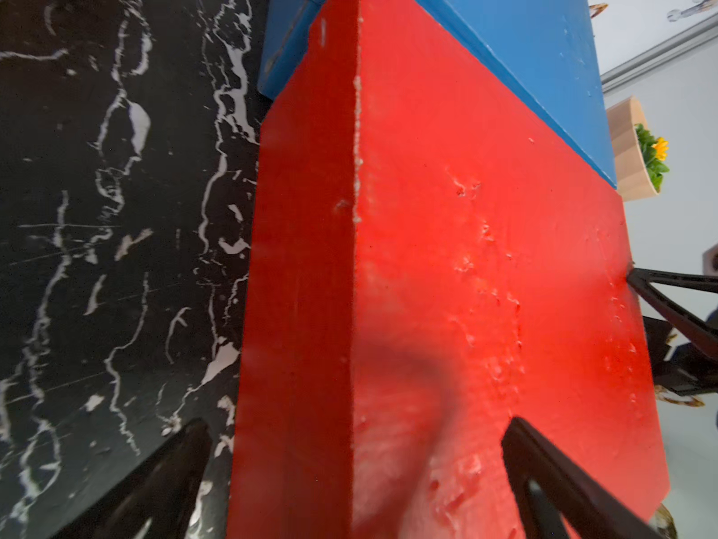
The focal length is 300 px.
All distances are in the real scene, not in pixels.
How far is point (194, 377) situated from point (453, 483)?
5.29 inches

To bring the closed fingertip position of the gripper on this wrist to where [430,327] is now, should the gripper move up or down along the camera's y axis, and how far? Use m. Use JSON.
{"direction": "up", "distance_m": 0.029}

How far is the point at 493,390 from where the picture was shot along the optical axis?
126mm

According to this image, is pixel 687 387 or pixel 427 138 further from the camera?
pixel 687 387

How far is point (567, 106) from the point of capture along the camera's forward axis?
234mm

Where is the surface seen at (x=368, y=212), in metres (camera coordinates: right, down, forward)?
(0.003, -0.018, 0.099)

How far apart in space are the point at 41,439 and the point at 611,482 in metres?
0.30

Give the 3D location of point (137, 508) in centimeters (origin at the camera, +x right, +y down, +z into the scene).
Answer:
(-4.8, 4.9, 6.7)

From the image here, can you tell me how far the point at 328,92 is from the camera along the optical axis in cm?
11.8

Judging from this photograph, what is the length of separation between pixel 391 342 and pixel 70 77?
19.7 centimetres

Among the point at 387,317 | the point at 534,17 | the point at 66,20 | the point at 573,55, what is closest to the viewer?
the point at 387,317

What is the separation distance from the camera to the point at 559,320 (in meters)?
0.17

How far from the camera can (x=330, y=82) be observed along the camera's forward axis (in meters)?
0.12

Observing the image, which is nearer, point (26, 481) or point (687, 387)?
point (26, 481)

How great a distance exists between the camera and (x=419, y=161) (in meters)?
0.12

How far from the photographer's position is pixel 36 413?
0.13 meters

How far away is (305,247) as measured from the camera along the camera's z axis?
0.396 feet

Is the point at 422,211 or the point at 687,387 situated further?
the point at 687,387

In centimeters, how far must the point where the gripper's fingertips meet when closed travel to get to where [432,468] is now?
2.7

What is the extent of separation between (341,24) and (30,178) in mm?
152

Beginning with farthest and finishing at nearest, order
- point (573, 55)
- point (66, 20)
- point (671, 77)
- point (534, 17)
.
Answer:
1. point (671, 77)
2. point (573, 55)
3. point (534, 17)
4. point (66, 20)

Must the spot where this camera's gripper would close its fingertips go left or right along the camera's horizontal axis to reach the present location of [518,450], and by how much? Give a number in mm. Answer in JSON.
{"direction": "right", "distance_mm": 46}

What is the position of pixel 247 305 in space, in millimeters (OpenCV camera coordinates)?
(-67, 20, 181)

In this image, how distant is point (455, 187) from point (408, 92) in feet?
0.13

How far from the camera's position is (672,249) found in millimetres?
580

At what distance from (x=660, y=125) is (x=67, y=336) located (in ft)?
2.98

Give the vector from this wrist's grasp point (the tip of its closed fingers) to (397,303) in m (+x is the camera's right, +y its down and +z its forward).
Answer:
(0.013, -0.038, 0.004)
